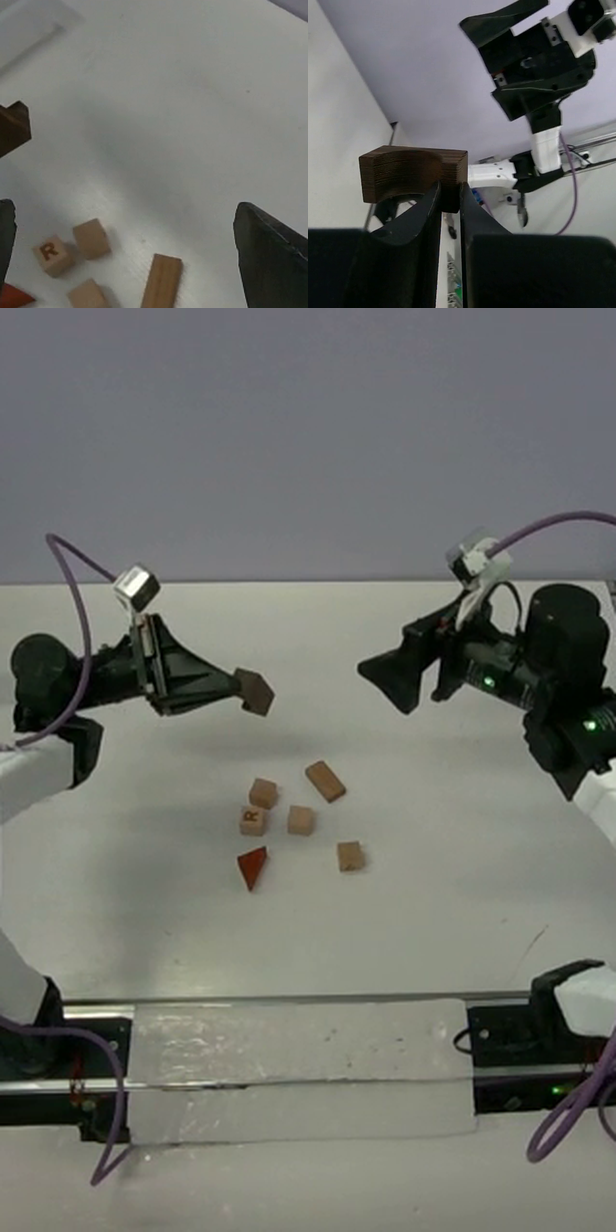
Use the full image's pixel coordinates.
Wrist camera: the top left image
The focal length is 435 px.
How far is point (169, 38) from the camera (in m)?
0.627
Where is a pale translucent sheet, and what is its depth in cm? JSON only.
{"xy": [26, 10], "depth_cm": 61.0}
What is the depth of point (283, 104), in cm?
54.0
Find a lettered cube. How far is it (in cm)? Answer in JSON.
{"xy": [53, 253], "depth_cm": 45.7}
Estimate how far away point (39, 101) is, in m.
0.605
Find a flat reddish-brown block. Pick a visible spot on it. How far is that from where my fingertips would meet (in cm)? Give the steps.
Where the fingertips would meet: at (123, 211), depth ≈ 14.9 cm
Flat reddish-brown block: at (161, 284), depth ≈ 43.8 cm
Forward = object depth − fingertip depth = 43.8 − 14.9 = 28.9 cm
Right of the fingertips ≈ 2.8 cm
Down from the fingertips ≈ 10.9 cm
Distance = √(forward² + right² + down²) = √(28.9² + 2.8² + 10.9²) = 31.0 cm
